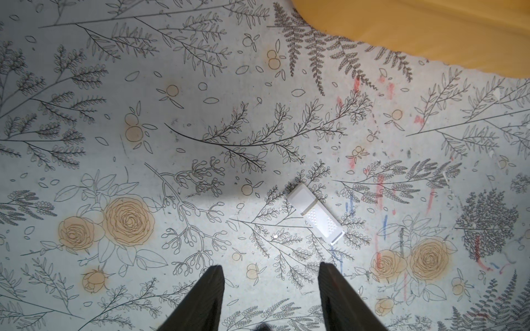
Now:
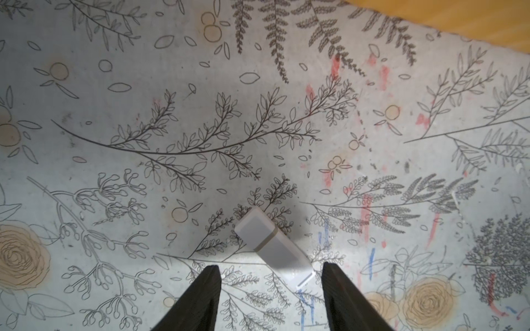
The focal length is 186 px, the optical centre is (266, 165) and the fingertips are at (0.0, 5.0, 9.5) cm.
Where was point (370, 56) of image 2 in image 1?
[381, 76]
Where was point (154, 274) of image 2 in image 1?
[227, 234]
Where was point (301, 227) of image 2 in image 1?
[333, 199]
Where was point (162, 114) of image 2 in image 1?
[238, 118]
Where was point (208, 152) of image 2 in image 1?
[268, 144]
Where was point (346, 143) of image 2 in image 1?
[365, 137]
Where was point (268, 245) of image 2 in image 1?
[311, 211]
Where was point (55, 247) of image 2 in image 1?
[159, 214]
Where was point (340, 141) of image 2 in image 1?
[360, 135]
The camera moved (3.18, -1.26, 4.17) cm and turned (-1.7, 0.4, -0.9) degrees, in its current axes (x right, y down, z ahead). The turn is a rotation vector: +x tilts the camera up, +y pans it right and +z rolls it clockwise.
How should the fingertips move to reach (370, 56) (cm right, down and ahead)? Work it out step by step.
Match in image 1: (381, 76)
Lens distortion: small, but non-square pixels can throw off triangulation
Depth ≈ 9.5 cm
Right of the camera ≈ 5.3 cm
Down from the camera ≈ -5.2 cm
From the fingertips = (right, down, depth) − fingertips = (5.3, -5.2, 9.5) − (0.0, 5.0, 9.5) = (5.3, -10.2, 0.0) cm
Would closing now pinch that exact spot? no
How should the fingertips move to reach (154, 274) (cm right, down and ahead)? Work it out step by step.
Match in image 1: (227, 234)
Lens distortion: small
With the camera's turn undone = (227, 234) rotated by (1.7, -0.4, 0.9) degrees = (225, 227)
Shift in x = 225 − 154 = 71 px
Pixels from centre = 225 − 266 = -41 px
Depth = (focal length × move right − pixels from centre × move ahead) ÷ shift = (186 × 3.18 − (-41) × 4.17) ÷ 71 = (591.48 − (-170.97)) ÷ 71 = 762.45 ÷ 71 = 10.7 cm
Right of the camera ≈ -6.4 cm
Down from the camera ≈ 5.9 cm
From the fingertips = (right, down, depth) − fingertips = (-6.4, 5.9, 10.7) − (0.0, 5.0, 9.5) = (-6.4, 0.9, 1.2) cm
Would closing now pinch that exact spot? no
